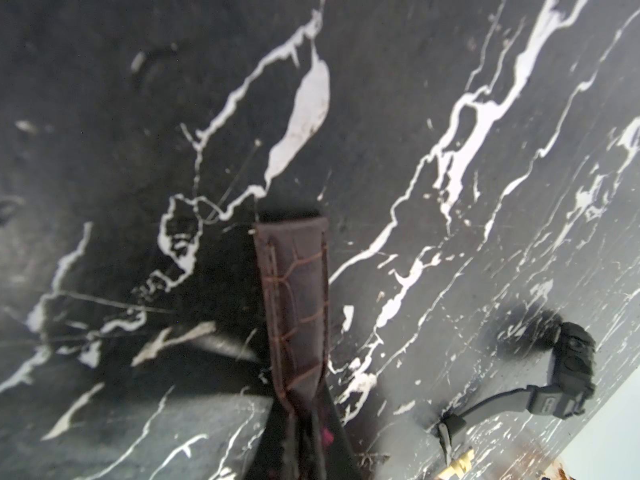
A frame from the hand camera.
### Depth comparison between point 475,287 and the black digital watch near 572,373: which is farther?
The black digital watch near 572,373

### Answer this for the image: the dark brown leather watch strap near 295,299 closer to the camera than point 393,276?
Yes

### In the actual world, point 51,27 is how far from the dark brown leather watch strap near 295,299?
2.5 in

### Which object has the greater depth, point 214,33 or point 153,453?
Point 153,453

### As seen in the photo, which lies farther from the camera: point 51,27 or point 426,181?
Point 426,181

